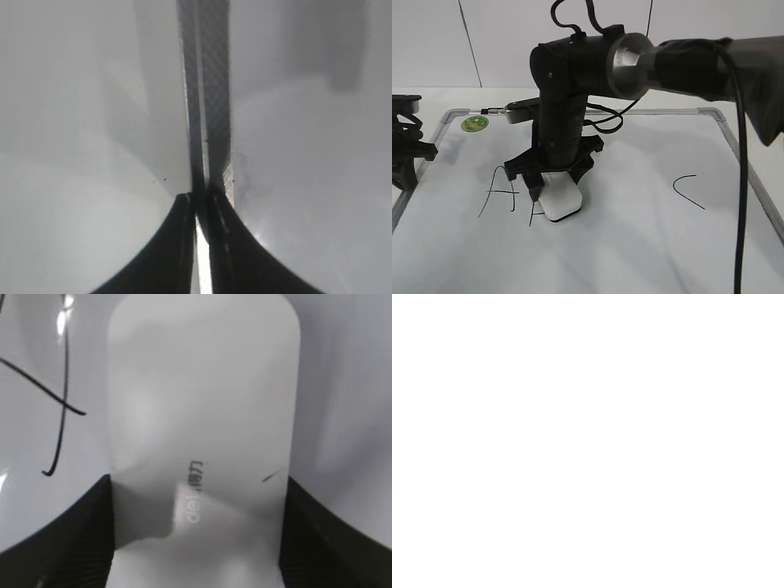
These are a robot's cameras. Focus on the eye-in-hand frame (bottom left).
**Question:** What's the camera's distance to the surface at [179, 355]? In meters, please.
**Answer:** 0.090 m

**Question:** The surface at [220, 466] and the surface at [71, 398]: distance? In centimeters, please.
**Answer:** 7.5 cm

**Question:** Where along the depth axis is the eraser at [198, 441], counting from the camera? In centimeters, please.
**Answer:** 9.4 cm

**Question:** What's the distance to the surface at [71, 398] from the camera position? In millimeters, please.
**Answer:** 130 mm

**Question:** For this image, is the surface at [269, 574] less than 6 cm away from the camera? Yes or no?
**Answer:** no

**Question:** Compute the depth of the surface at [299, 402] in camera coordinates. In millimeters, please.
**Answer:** 122 mm

